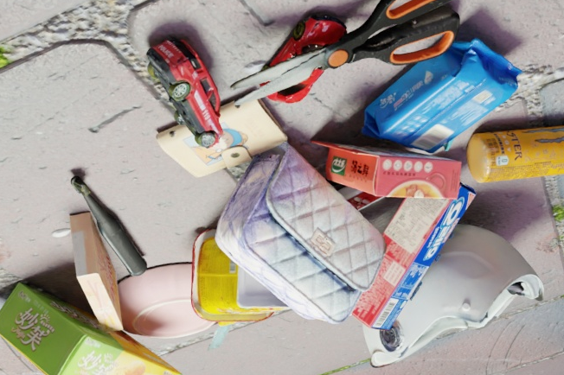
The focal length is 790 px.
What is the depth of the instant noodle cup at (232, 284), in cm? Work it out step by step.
Edges: (197, 236), (272, 315)
Physical span across the view: about 13.2 cm
Span in the image = sqrt((272 - 197)^2 + (315 - 236)^2) = 109 px
Distance from the camera = focal length * physical span / span in the image = 790 * 13.2 / 109 = 95.7 cm
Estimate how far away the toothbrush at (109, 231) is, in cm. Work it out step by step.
Edges: (73, 175), (143, 273)
Physical span across the view: about 14.1 cm
Span in the image = sqrt((143 - 73)^2 + (273 - 175)^2) = 120 px
Distance from the camera = focal length * physical span / span in the image = 790 * 14.1 / 120 = 92.8 cm
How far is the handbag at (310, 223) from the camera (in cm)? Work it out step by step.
Edges: (238, 182), (368, 288)
Physical span across the view: about 18.7 cm
Span in the image = sqrt((368 - 238)^2 + (288 - 182)^2) = 168 px
Distance from the camera = focal length * physical span / span in the image = 790 * 18.7 / 168 = 87.9 cm
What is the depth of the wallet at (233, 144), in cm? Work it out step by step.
Edges: (171, 158), (274, 118)
Physical span across the view: about 11.5 cm
Span in the image = sqrt((274 - 171)^2 + (158 - 118)^2) = 110 px
Distance from the camera = focal length * physical span / span in the image = 790 * 11.5 / 110 = 82.6 cm
